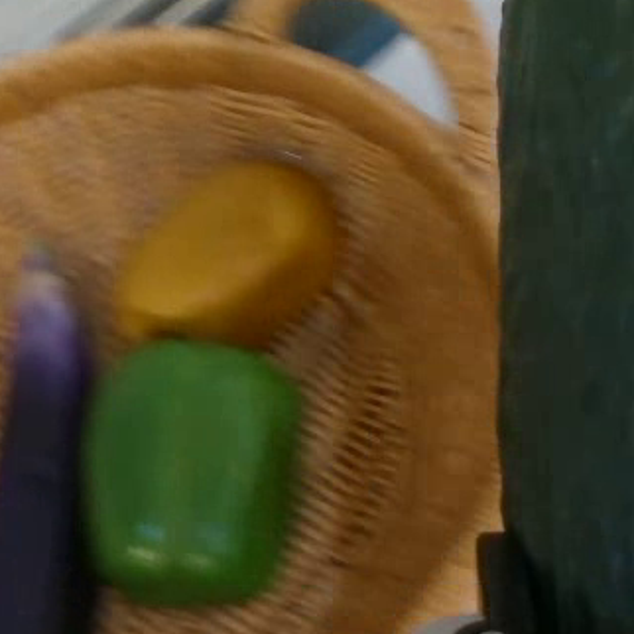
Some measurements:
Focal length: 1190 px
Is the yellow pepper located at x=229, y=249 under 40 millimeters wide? No.
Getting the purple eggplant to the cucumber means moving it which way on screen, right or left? Right.
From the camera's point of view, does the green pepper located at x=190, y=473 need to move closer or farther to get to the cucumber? Closer.
